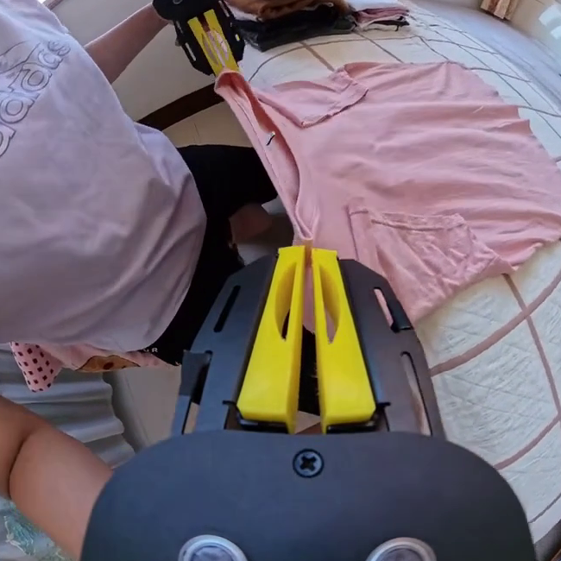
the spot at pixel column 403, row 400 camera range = 0.06 m
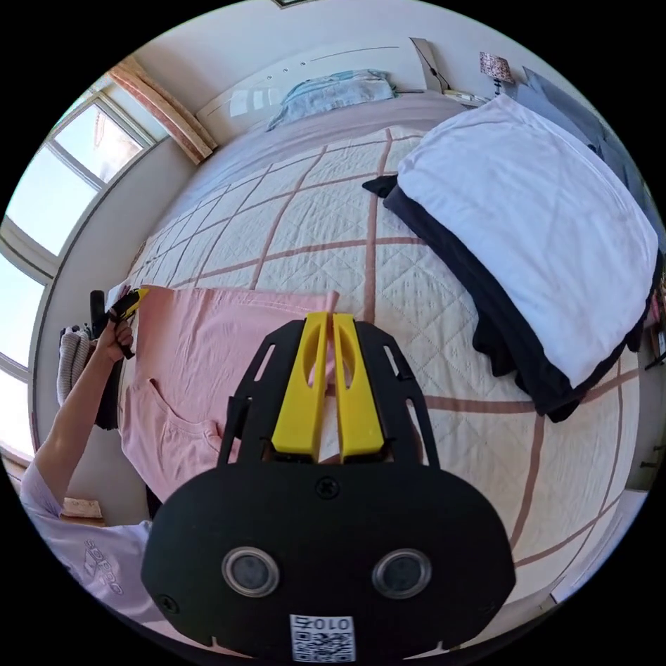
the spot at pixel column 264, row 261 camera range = 0.27 m
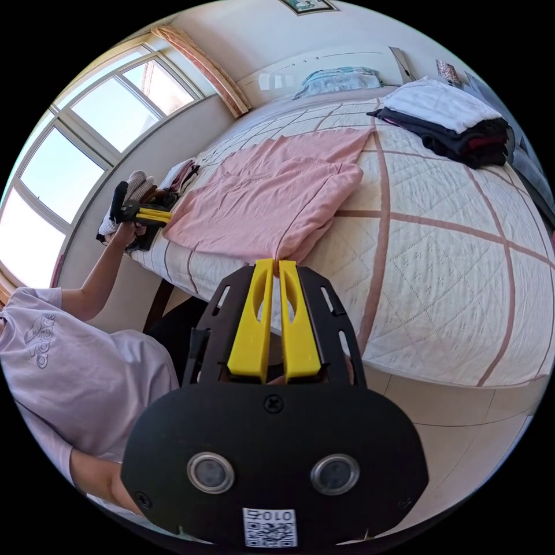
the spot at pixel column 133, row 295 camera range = 0.98 m
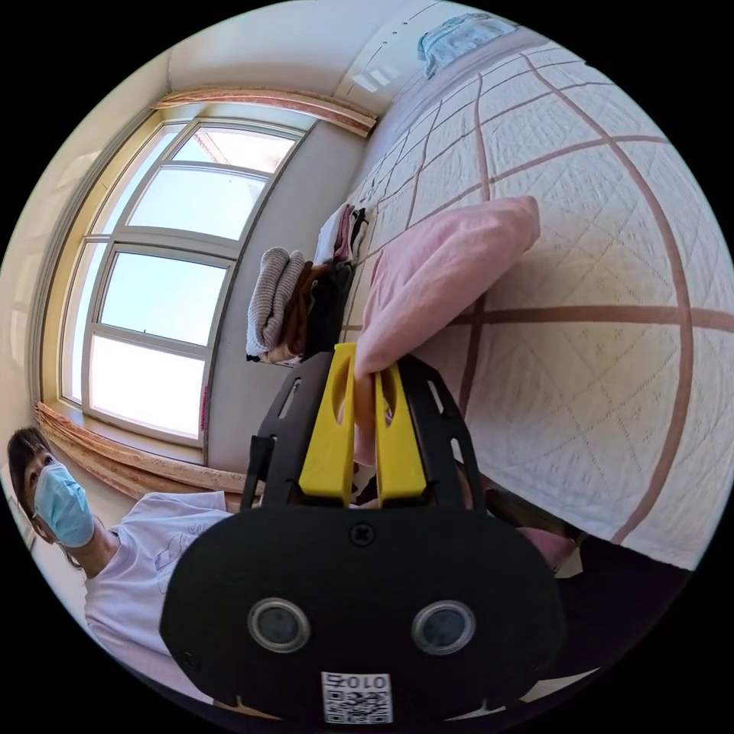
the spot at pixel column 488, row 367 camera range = 0.15 m
